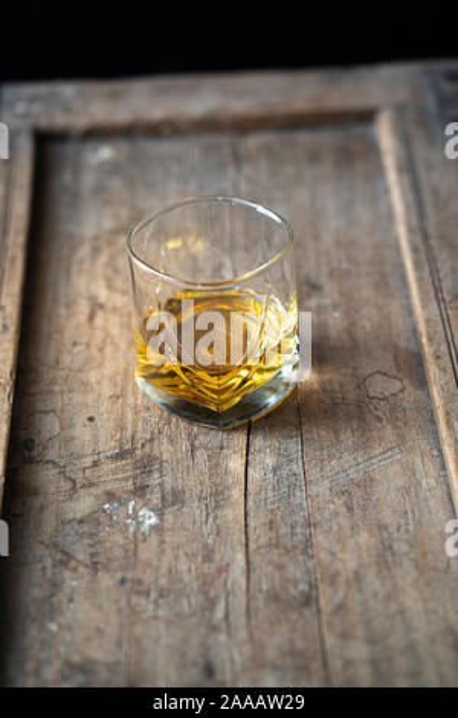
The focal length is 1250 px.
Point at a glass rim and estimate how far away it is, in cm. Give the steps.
Location: (209, 199)
Edges: (127, 248), (292, 232)
Size in the image = √((292 - 127)² + (248 - 232)²) = 166 px
Physical size ≈ 8.3 cm
Distance = focal length · physical size / size in the image = 1250 · 8.3 / 166 = 62.5 cm
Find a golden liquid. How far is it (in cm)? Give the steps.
Location: (232, 335)
Edges: (136, 370), (296, 324)
Size in the image = √((296 - 136)² + (370 - 324)²) = 166 px
Physical size ≈ 8.3 cm
Distance = focal length · physical size / size in the image = 1250 · 8.3 / 166 = 62.5 cm
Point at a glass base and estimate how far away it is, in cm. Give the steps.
Location: (232, 414)
Edges: (154, 402), (293, 393)
Size in the image = √((293 - 154)² + (402 - 393)²) = 139 px
Physical size ≈ 6.9 cm
Distance = focal length · physical size / size in the image = 1250 · 6.9 / 139 = 62.1 cm
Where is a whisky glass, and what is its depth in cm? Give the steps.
Location: (216, 309)
Edges: (206, 199), (222, 428)
Size in the image = √((222 - 206)² + (428 - 199)²) = 230 px
Physical size ≈ 11.5 cm
Distance = focal length · physical size / size in the image = 1250 · 11.5 / 230 = 62.5 cm
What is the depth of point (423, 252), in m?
0.691
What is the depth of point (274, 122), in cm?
80.4
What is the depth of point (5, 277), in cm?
68.2
